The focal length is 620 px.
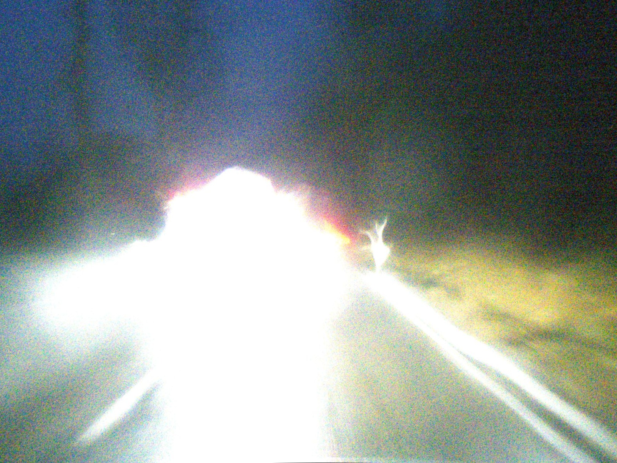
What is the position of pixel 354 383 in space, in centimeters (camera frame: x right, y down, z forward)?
(48, 149, 641)

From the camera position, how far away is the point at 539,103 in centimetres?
2155

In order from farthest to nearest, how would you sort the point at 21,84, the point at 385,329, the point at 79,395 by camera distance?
the point at 21,84 → the point at 385,329 → the point at 79,395

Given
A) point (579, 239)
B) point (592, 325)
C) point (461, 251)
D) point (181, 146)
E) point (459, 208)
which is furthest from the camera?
point (181, 146)

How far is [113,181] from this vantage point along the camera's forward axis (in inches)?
1050

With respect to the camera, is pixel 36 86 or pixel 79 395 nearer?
pixel 79 395

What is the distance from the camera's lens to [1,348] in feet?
25.8

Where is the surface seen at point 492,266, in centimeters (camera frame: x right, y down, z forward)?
(433, 77, 1457)

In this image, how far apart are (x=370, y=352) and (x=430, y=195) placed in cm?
2422

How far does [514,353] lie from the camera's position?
23.4 ft

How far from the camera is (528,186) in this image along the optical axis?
20.1 metres

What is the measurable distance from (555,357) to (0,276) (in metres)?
16.3

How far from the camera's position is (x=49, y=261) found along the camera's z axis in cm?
1900

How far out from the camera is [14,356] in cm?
755

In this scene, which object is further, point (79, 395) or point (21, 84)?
point (21, 84)

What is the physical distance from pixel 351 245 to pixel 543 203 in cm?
1068

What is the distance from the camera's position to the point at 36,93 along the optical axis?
77.4 ft

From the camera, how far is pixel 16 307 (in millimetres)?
11625

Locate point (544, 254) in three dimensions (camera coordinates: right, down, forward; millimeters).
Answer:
(4805, 452, 12586)

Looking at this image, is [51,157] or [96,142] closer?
[51,157]

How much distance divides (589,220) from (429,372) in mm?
7222

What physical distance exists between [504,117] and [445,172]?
14.6 ft

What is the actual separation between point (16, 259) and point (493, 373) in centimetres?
1509
